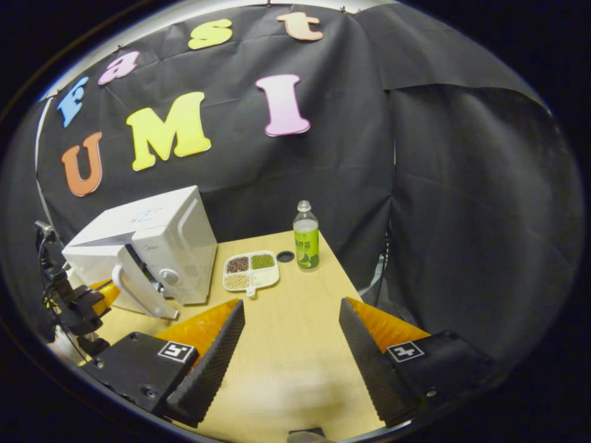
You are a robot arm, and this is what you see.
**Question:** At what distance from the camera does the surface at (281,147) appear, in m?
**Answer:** ~0.670 m

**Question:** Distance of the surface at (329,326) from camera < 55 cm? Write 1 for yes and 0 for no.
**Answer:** 1

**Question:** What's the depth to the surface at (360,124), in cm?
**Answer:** ~65.3 cm

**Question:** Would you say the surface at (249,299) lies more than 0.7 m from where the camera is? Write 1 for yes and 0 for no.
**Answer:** 0

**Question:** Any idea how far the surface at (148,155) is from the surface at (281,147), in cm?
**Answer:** ~54.3 cm

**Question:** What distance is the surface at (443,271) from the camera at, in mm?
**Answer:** ~546 mm

